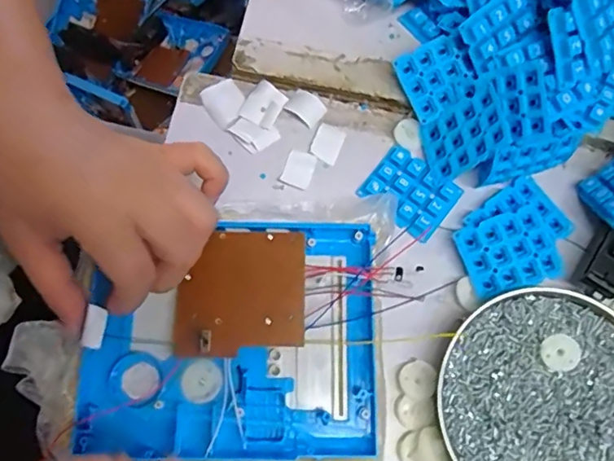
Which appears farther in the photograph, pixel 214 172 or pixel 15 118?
pixel 214 172

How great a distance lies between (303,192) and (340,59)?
10.6 centimetres

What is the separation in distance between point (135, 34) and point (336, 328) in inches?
28.63

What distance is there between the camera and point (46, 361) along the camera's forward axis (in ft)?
1.002

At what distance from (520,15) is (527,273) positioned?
0.170 metres

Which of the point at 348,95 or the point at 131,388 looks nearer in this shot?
the point at 131,388

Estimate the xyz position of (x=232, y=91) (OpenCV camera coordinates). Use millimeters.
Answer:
(-55, -102, 388)

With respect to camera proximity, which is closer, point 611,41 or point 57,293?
point 57,293

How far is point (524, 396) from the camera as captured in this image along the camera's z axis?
1.070 ft

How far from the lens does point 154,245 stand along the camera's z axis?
266mm

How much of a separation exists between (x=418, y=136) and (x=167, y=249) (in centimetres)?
20.5

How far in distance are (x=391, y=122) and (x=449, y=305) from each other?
13.7cm

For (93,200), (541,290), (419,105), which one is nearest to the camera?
(93,200)

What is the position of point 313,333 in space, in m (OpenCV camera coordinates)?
(0.004, 0.061, 0.310)

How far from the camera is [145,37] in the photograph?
85.1cm

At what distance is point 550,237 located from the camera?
350mm

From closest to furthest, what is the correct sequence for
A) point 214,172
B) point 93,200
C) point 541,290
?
point 93,200
point 214,172
point 541,290

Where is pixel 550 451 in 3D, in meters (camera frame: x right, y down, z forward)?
(0.143, 0.129, 0.308)

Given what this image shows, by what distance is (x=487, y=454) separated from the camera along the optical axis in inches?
12.08

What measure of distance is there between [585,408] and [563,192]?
0.488ft

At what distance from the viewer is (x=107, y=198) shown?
0.258 metres

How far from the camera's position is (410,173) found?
1.215ft

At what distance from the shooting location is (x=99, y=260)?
0.254m
